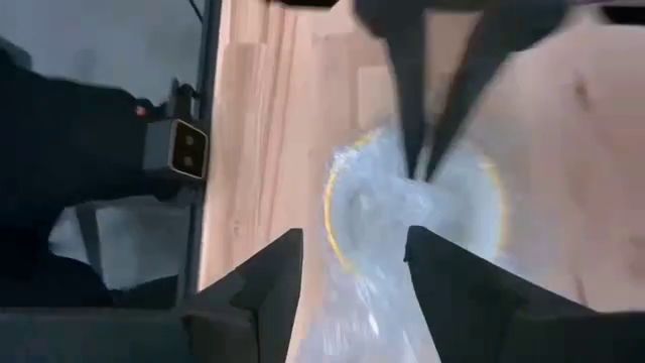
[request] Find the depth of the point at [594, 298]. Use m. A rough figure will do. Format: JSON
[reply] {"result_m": 0.23}
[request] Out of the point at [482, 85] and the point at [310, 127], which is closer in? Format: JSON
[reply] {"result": "point at [482, 85]"}
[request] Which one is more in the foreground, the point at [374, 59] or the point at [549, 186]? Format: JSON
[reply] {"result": "point at [549, 186]"}
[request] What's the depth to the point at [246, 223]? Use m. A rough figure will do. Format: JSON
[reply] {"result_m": 0.30}
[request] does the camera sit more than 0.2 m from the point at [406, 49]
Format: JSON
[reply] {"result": false}
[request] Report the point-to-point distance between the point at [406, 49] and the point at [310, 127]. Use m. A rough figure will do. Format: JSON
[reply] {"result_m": 0.16}
